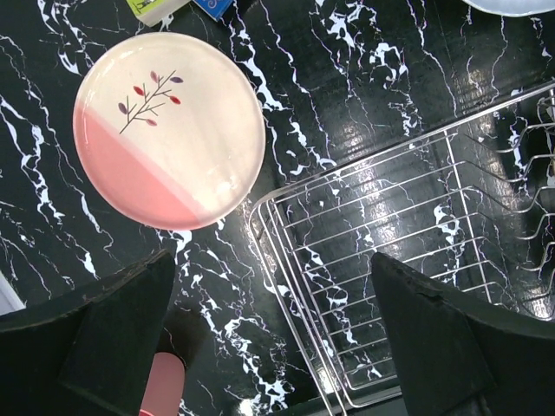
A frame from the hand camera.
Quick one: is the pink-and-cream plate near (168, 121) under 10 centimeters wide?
No.
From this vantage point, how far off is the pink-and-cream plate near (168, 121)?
Approx. 36.7 centimeters.
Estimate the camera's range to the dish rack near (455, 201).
Approx. 39.1 centimeters.
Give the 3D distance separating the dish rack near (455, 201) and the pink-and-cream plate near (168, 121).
Approx. 33.8 centimeters.
